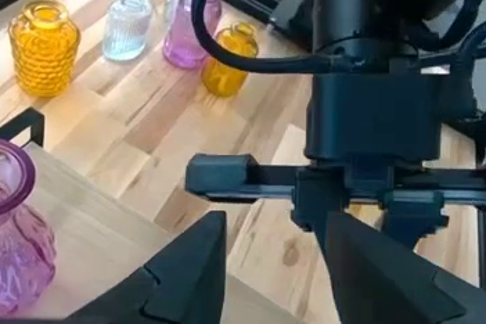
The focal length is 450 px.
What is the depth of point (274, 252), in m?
0.51
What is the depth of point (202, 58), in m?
0.64
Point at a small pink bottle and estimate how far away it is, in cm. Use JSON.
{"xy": [186, 54], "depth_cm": 62.5}
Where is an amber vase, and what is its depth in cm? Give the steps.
Position in the image: (43, 32)
Opposite edges: (44, 2), (44, 96)
Size in the image = 96 - 2 = 94 px
True size: about 10.6 cm
Distance = focal length * true size / size in the image = 450 * 10.6 / 94 = 50.7 cm
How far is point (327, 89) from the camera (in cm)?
16.9
